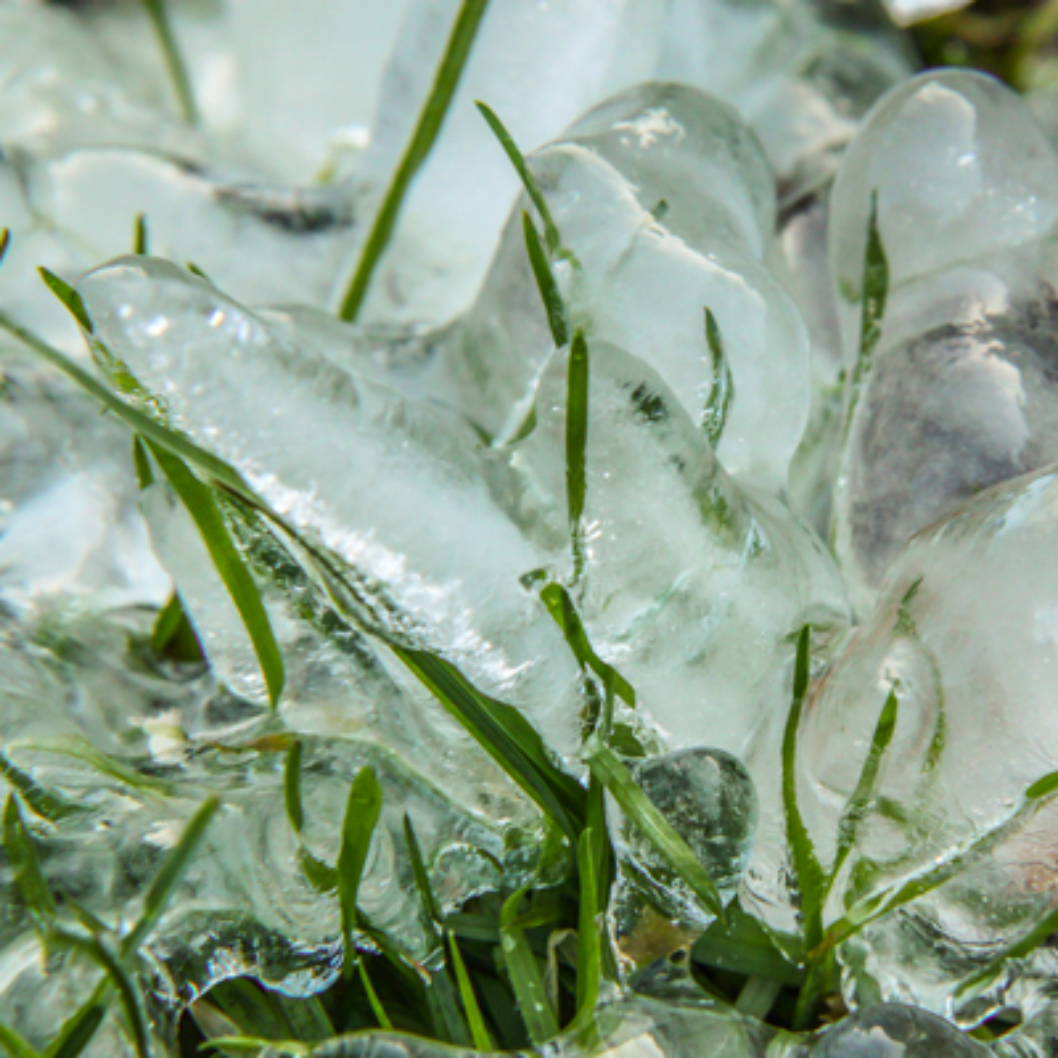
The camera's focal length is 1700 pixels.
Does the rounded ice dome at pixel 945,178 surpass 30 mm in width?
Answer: No.
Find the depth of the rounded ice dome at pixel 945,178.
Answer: 139 mm.
